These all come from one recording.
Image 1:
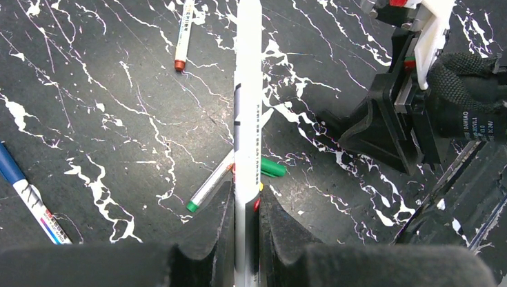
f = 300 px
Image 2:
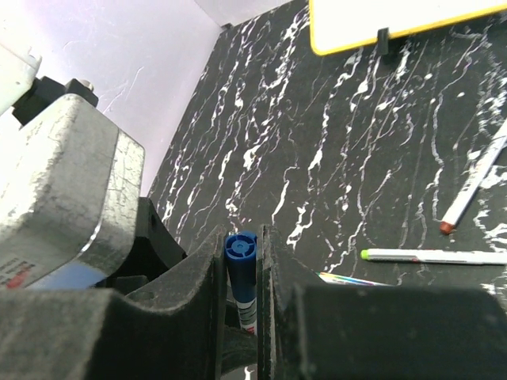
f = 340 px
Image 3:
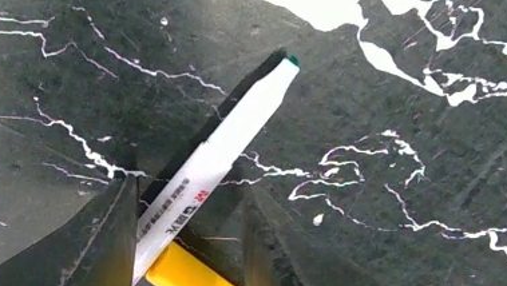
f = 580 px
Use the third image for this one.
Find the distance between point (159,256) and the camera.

156 millimeters

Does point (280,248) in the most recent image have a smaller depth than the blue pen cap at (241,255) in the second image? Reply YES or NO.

YES

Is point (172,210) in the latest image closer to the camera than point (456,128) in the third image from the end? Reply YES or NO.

YES

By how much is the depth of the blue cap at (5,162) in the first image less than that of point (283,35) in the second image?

369 millimeters

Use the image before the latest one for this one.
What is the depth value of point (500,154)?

289 millimeters

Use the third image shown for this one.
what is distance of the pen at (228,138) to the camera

146 millimeters

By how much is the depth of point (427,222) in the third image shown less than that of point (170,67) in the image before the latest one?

572 millimeters

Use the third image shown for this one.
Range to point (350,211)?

169 millimeters

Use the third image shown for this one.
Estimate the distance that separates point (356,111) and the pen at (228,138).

35 millimeters

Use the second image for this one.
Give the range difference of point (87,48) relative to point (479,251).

368 millimeters

